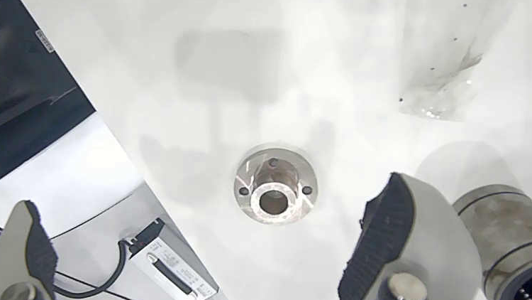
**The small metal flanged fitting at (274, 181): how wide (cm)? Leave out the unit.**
5.7

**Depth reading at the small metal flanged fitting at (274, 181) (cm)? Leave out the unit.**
21.4

